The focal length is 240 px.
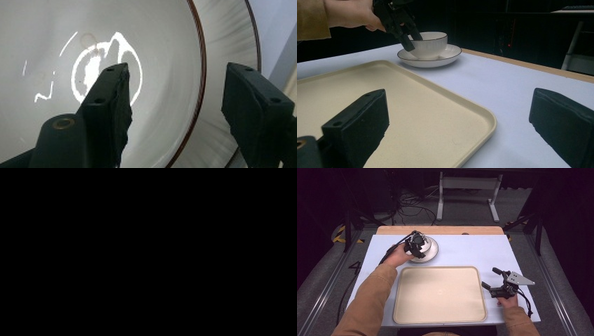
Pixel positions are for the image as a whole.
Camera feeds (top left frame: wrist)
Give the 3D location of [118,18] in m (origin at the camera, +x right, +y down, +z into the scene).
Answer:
(-0.020, -0.045, 0.168)

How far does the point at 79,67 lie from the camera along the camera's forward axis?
17.4cm

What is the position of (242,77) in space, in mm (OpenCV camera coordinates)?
(36, -3, 92)

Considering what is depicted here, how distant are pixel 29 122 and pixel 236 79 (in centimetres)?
14.7

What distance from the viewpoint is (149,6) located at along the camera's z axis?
0.162m

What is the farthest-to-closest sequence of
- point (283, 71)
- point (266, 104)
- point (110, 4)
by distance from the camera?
point (110, 4) > point (283, 71) > point (266, 104)

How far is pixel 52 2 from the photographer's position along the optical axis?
17.1cm

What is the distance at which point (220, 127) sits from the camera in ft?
0.486

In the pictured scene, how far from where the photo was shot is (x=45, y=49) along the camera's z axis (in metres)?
0.177

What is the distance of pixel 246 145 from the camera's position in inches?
3.40

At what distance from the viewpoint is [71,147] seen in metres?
0.064

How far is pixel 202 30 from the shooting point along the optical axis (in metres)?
0.149

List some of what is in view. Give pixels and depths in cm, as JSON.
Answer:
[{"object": "white bowl", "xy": [10, 41], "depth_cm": 17.2}, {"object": "matching white plate", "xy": [233, 31], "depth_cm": 14.9}]

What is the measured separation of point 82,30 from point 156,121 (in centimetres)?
8.2

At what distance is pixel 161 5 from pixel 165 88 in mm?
54

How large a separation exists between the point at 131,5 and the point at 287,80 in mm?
110

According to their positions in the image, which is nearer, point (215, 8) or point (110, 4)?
point (215, 8)

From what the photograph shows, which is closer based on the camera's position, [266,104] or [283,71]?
[266,104]
